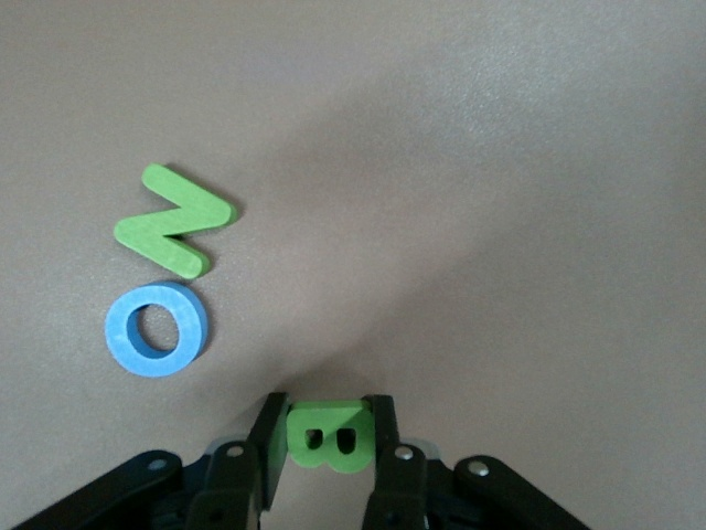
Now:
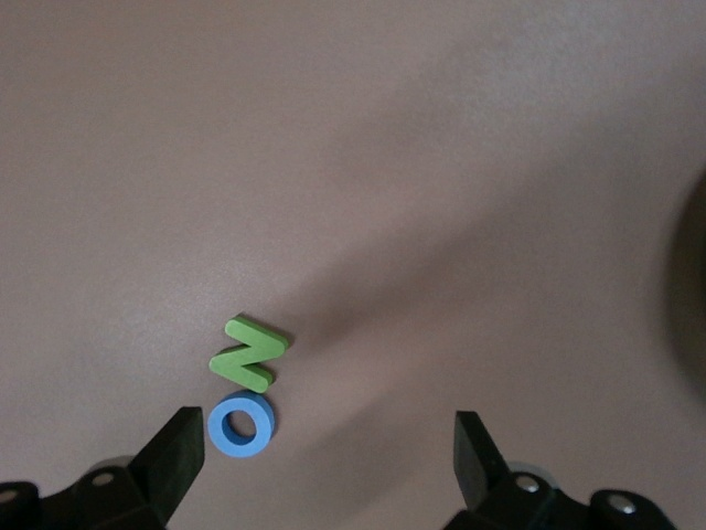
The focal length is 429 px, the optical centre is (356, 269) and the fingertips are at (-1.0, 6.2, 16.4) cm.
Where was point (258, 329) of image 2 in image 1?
[193, 182]
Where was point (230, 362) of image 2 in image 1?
[146, 229]
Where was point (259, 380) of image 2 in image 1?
[189, 259]
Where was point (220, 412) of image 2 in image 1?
[125, 305]
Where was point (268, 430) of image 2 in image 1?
[197, 338]
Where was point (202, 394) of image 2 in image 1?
[103, 277]
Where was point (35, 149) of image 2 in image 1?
out of view
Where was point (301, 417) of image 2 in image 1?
[245, 328]
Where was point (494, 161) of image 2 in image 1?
out of view
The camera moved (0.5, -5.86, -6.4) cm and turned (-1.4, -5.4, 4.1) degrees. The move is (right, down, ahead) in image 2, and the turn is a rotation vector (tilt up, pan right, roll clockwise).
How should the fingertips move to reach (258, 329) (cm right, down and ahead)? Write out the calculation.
Match in image 1: (193, 182)
Lens distortion: small
Corrected for the turn = (193, 182) rotated by (1.4, 5.4, -4.1) degrees = (231, 184)
Shift in y = 184 - 329 = -145 px
Pixels from centre = 184 - 269 = -85 px
Depth = (focal length · move down - pixels from centre · move ahead) / shift = (429 · (-5.86) - (-85) · (-6.4)) / (-145) = (-2513.94 - 544) / (-145) = -3057.94 / (-145) = 21.1 cm
Right of the camera = (x - centre x) · depth / focal length = (258 - 356) · 21.1 / 429 = -4.8 cm
Down from the camera = (y - centre y) · depth / focal length = (329 - 269) · 21.1 / 429 = 3.0 cm
Offset = (right, down, depth) - fingertips = (-4.8, 3.0, 21.1) - (-1.0, 6.2, 16.4) = (-3.8, -3.2, 4.7) cm
Would closing now pinch that exact spot? no
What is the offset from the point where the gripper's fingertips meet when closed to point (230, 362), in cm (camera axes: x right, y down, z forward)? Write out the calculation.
Match in image 1: (146, 229)
Lens distortion: small
Corrected for the turn = (146, 229) rotated by (1.4, 5.4, -4.1) degrees = (191, 233)
Shift in y = 233 - 362 = -129 px
Pixels from centre = 233 - 269 = -36 px
Depth = (focal length · move down - pixels from centre · move ahead) / shift = (429 · (-5.86) - (-36) · (-6.4)) / (-129) = (-2513.94 - 230.4) / (-129) = -2744.34 / (-129) = 21.3 cm
Right of the camera = (x - centre x) · depth / focal length = (230 - 356) · 21.3 / 429 = -6.3 cm
Down from the camera = (y - centre y) · depth / focal length = (362 - 269) · 21.3 / 429 = 4.6 cm
Offset = (right, down, depth) - fingertips = (-6.3, 4.6, 21.3) - (-1.0, 6.2, 16.4) = (-5.3, -1.6, 4.9) cm
Would closing now pinch that exact spot? no
